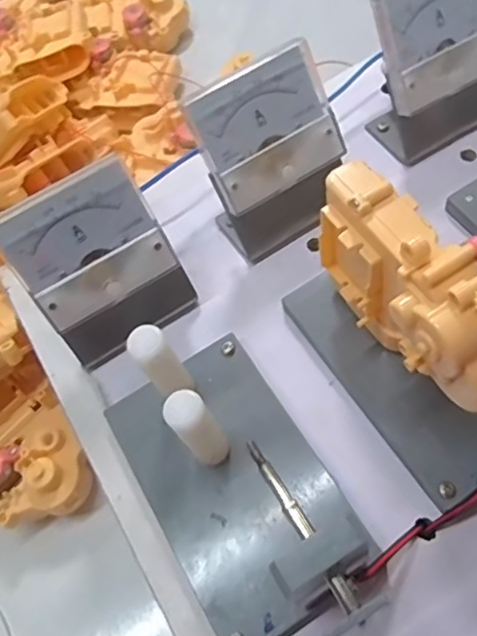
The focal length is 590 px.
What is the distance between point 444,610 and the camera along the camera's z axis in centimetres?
21.9

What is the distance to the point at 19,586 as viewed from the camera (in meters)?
0.313

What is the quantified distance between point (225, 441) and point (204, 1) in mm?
446

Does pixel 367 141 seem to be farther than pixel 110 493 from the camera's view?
Yes

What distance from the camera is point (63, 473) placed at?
313 mm

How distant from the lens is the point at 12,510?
308 millimetres

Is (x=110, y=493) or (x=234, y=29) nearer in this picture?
(x=110, y=493)

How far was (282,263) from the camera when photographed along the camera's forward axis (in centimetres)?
30.2

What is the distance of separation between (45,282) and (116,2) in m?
0.348

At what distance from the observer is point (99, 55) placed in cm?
46.8

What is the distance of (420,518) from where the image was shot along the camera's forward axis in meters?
0.233

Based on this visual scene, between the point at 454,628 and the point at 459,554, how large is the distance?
0.027 m

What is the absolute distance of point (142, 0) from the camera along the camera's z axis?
1.618ft

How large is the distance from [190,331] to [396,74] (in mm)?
159

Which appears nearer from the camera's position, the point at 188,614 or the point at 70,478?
the point at 188,614

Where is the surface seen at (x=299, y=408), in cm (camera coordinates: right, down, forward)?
(2.8, 4.1, 26.5)

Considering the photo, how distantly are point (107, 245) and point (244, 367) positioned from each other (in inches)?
3.23

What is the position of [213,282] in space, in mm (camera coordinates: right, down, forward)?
(-12, -18, 303)

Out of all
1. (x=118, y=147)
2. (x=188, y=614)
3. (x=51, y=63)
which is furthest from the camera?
(x=51, y=63)

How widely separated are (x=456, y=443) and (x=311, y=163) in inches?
5.70

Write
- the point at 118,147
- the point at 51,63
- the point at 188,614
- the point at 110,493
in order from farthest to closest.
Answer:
the point at 51,63 → the point at 118,147 → the point at 110,493 → the point at 188,614

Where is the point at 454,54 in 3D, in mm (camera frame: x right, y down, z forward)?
(107, -130, 293)

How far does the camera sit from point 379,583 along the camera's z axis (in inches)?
8.84
